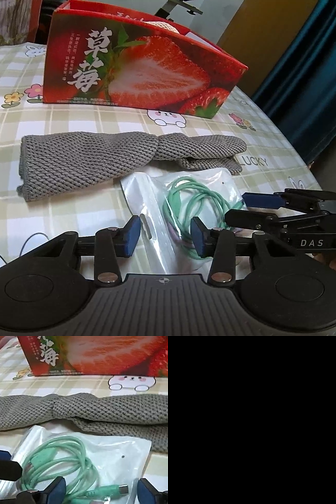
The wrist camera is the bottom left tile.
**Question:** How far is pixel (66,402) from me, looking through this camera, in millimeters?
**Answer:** Approximately 228 millimeters.

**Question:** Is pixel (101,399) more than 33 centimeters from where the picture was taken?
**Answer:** nope

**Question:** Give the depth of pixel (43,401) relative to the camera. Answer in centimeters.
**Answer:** I'd estimate 25.0 centimeters.

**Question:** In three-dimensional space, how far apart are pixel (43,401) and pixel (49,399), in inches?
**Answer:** About 0.4 inches.

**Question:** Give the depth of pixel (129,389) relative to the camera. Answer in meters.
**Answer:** 0.271 meters, roughly.

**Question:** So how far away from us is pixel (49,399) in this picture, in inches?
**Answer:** About 9.7 inches.

